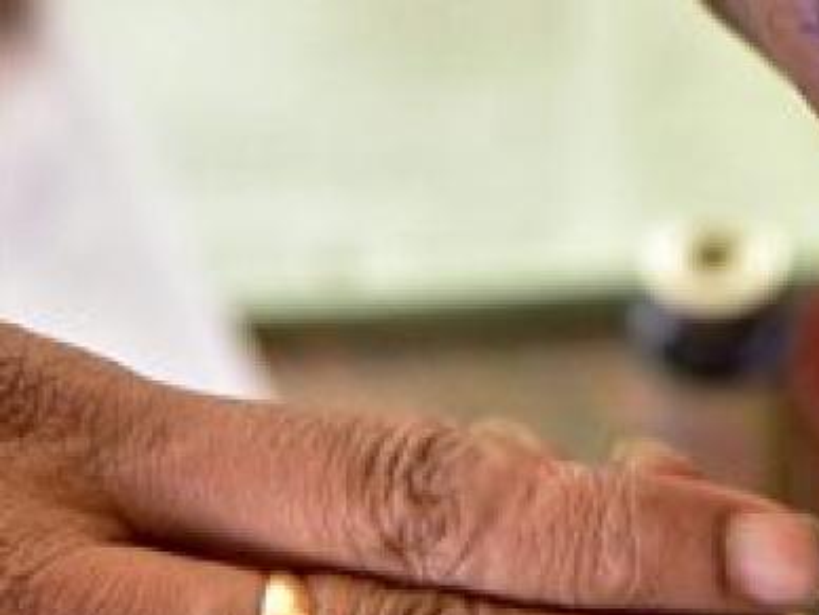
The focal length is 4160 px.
- Give your best guess for how wide the ink bottle at pixel (712,347) is. Round it. Say it as you would aloud.
- two centimetres
- Tell me the distance from the viewpoint to the ink bottle at pixel (712,347). Round it. Say it as you would aloud.
- sixty-two centimetres
